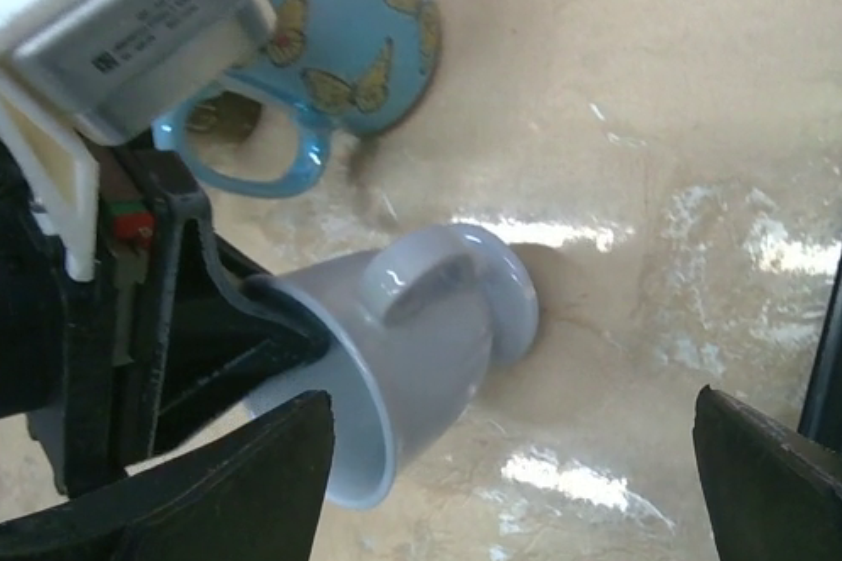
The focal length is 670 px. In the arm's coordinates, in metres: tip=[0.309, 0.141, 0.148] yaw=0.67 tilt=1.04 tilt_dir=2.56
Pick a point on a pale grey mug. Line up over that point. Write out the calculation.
Pale grey mug: at (432, 307)
Going straight down, the gripper lands at: (672, 395)
Offset right in the picture ≈ -0.057 m
Offset up in the picture ≈ 0.029 m
Picture right, in the arm's axes = (cos(yaw), sin(yaw)) = (cos(0.67), sin(0.67)) = (0.784, 0.621)
Picture up, in the arm's axes = (-sin(yaw), cos(yaw)) = (-0.621, 0.784)
Move = offset right × picture right + offset up × picture up = -0.057 × (0.784, 0.621) + 0.029 × (-0.621, 0.784) = (-0.063, -0.013) m
Target = tip + move = (0.309, 0.141) + (-0.063, -0.013) = (0.246, 0.128) m
Length of the move = √((-0.063)² + (-0.013)²) = 0.064 m
Already lined up (within 0.02 m)? 0.064 ≥ 0.02, so no
